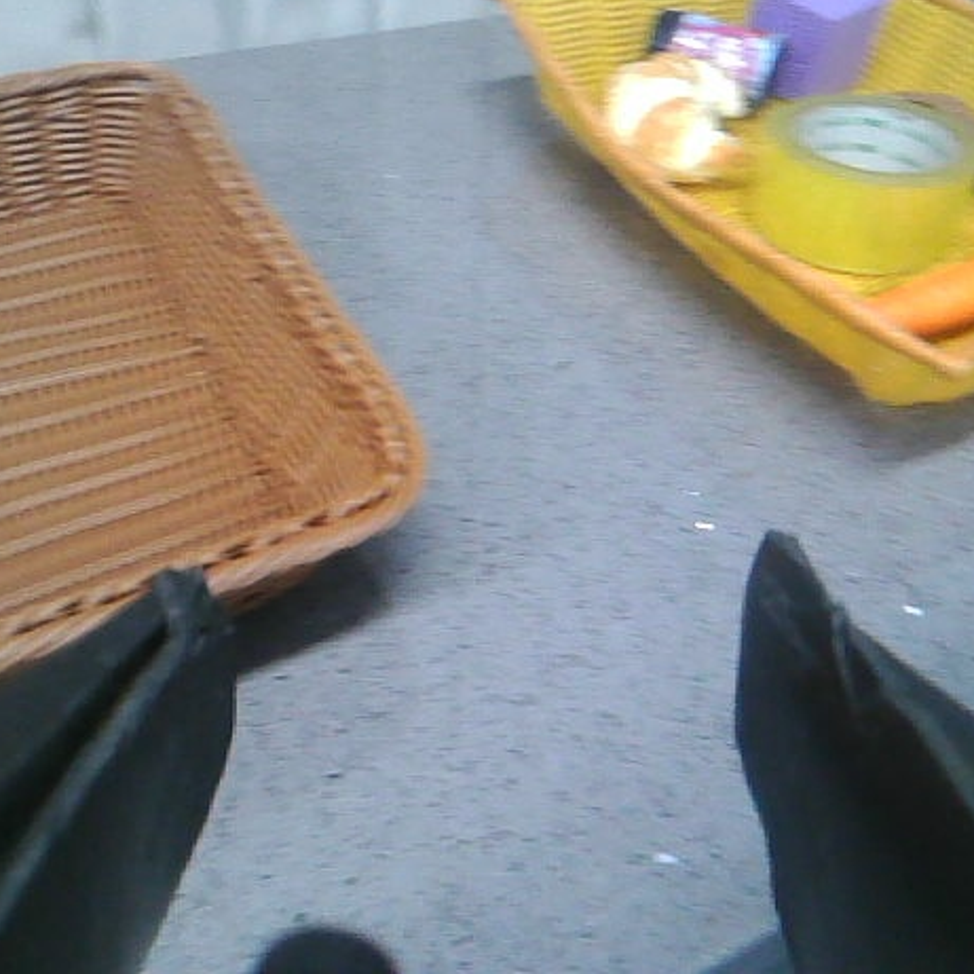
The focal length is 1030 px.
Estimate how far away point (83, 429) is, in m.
0.41
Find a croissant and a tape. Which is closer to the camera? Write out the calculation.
Croissant: pixel (668, 102), depth ≈ 56.4 cm
Tape: pixel (867, 180), depth ≈ 50.1 cm
Depths: 50.1 < 56.4
Closer: tape
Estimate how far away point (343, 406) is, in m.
0.36
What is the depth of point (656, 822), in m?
0.31
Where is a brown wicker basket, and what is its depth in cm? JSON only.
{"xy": [100, 381], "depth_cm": 42.8}
